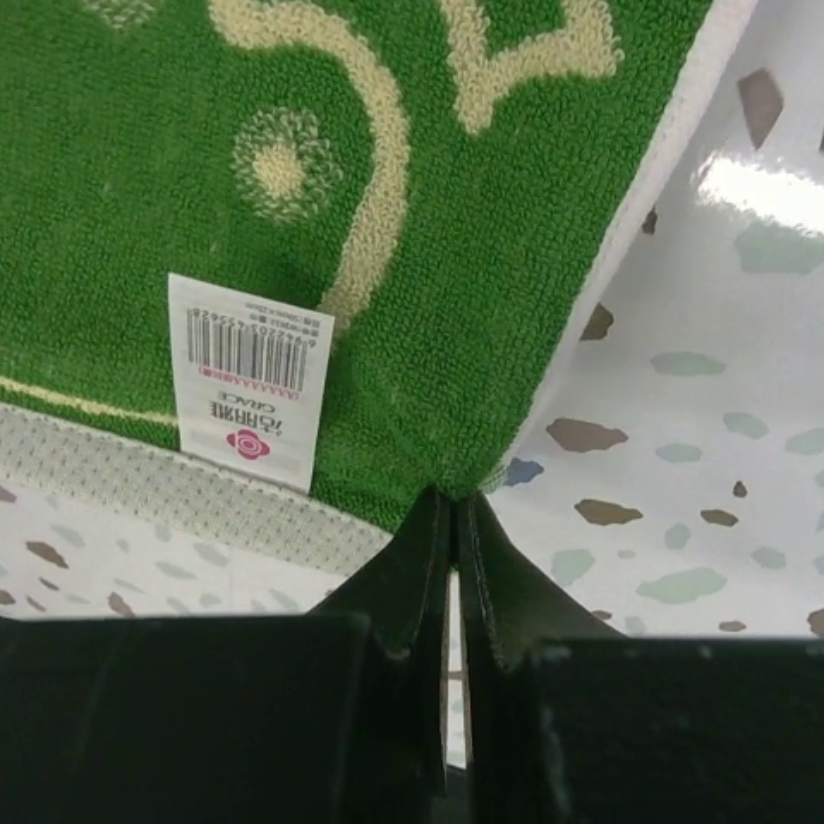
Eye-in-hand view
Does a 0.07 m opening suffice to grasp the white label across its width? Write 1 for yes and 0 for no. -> 1
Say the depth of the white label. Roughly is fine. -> Around 0.13 m.
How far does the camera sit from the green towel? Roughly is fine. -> Approximately 0.12 m.
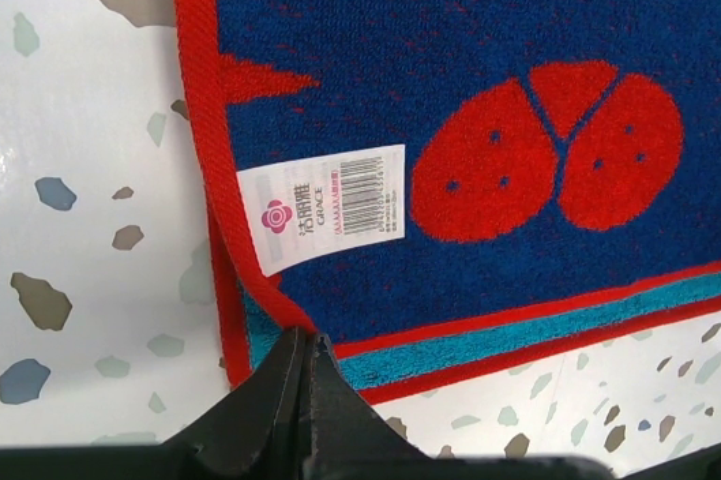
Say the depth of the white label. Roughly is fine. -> Around 0.16 m.
